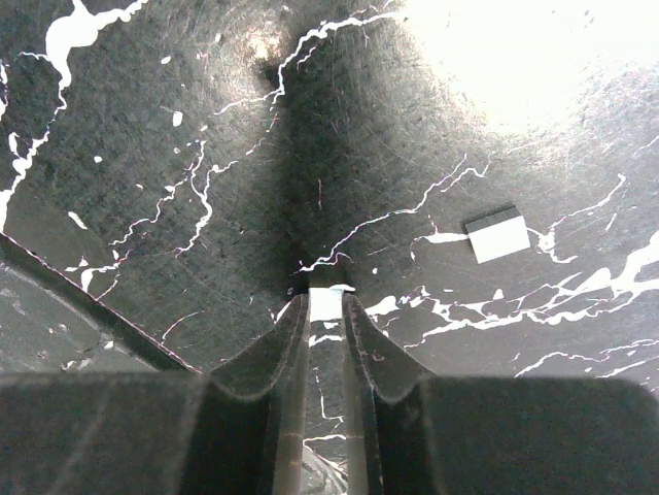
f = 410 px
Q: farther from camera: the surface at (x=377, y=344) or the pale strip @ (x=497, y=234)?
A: The pale strip @ (x=497, y=234)
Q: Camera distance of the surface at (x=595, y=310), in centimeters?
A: About 14.8 centimeters
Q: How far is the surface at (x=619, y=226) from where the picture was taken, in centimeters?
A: About 12.7 centimeters
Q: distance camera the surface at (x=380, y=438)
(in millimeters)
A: About 51 millimeters
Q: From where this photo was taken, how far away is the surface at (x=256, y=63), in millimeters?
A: About 104 millimeters
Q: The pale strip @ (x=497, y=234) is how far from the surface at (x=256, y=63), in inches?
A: About 3.4 inches
